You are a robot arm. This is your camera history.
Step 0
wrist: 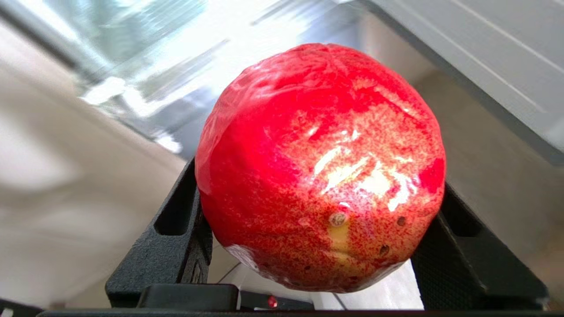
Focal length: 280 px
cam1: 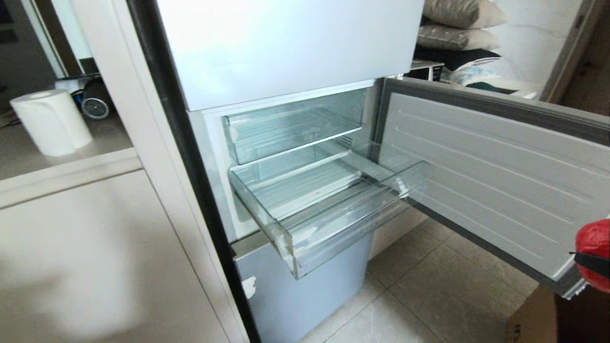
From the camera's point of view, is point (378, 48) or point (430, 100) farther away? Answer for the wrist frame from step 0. point (430, 100)
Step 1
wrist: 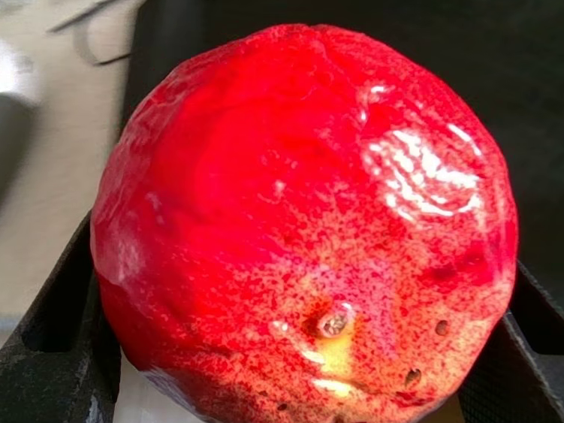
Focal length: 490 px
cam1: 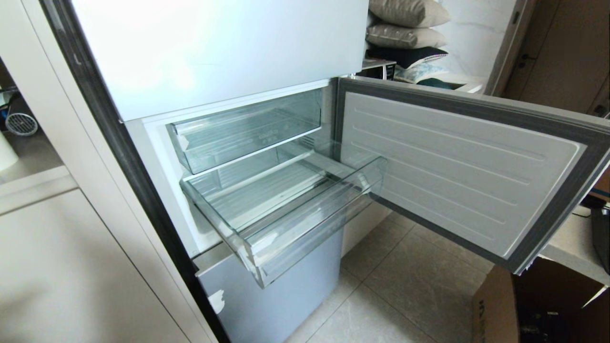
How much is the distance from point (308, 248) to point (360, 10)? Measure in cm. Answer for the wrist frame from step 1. 27.0
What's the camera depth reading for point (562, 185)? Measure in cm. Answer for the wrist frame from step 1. 23.4
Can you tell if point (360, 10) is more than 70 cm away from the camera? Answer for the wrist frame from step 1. no
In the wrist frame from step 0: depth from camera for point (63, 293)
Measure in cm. 128.7
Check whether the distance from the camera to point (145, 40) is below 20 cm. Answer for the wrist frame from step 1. no
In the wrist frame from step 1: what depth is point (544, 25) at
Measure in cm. 25.9
